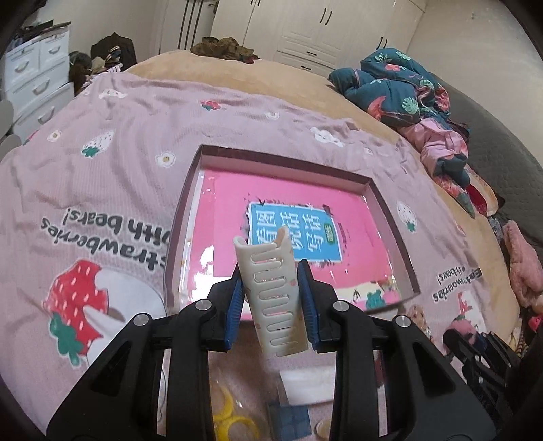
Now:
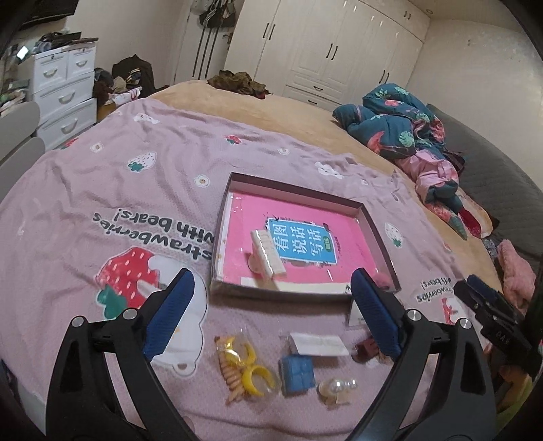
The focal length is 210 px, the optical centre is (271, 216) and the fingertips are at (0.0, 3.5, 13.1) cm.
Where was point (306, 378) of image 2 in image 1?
[300, 427]
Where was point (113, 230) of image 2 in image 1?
[61, 237]
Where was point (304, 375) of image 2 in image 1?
[297, 425]
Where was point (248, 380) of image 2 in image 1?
[224, 437]
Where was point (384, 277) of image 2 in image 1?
[398, 275]
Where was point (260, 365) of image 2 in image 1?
[240, 416]
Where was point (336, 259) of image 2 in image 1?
[340, 254]
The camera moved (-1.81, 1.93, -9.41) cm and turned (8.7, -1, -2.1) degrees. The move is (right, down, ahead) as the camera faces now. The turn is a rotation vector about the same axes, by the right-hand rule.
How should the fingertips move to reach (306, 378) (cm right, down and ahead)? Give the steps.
In image 1: (300, 427)
Lens distortion: too large to triangulate
Depth by eye ≈ 17.0 cm
Right of the camera ≈ 3.7 cm
Down from the camera ≈ 17.1 cm
From the fingertips = (right, down, depth) - fingertips = (3.7, 17.1, 17.0) - (0.0, 3.5, 13.1) = (3.7, 13.6, 3.9) cm
Would the fingertips close on that exact spot? no
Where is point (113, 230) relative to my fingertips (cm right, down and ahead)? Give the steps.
In image 1: (61, 237)
Lens distortion: too large to triangulate
Depth by eye ≈ 24.7 cm
Right of the camera ≈ -23.6 cm
Down from the camera ≈ 2.1 cm
From the fingertips = (right, down, depth) - fingertips = (-23.6, 2.1, 24.7) - (0.0, 3.5, 13.1) = (-23.6, -1.4, 11.6) cm
Would the fingertips close on that exact spot? no
